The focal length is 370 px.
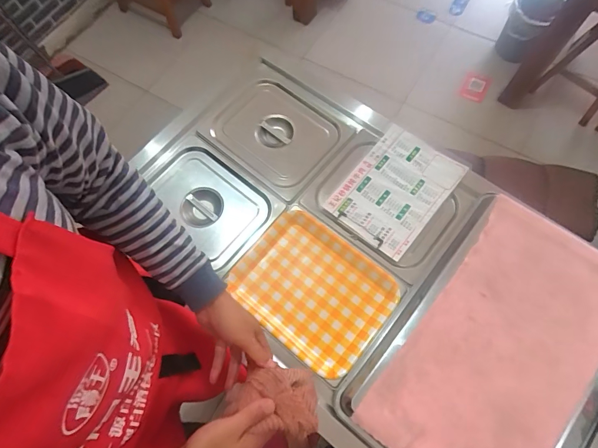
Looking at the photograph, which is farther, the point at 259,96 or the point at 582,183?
the point at 582,183

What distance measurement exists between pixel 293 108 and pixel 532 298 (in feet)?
2.313

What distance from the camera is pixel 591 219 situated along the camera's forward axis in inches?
45.56

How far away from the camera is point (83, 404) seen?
331 millimetres

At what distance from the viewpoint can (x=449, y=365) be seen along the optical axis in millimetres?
681

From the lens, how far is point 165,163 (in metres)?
0.967

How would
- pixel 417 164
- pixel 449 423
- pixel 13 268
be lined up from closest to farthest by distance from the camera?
1. pixel 13 268
2. pixel 449 423
3. pixel 417 164

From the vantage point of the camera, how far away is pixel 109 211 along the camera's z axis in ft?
1.585

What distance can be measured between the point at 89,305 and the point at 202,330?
15.02 inches

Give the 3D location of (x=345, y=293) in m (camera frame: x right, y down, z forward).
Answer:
(0.101, 0.152, 0.811)

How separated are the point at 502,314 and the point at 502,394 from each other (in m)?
0.145

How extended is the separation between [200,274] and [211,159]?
0.460 m

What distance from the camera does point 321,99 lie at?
3.247 ft

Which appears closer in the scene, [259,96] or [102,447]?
[102,447]

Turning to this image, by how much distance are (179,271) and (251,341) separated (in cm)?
14.7

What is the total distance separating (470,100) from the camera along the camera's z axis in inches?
79.97

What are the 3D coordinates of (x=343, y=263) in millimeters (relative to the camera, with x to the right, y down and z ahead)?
(100, 89, 832)

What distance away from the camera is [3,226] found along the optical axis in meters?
0.250

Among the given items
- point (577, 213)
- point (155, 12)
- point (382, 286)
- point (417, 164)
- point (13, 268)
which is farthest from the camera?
point (155, 12)

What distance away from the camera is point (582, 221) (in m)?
1.155

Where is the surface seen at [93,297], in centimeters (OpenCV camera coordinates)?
(-18.1, 6.5, 32.6)

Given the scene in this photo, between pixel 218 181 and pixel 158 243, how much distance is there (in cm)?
41.5

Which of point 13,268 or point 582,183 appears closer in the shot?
point 13,268
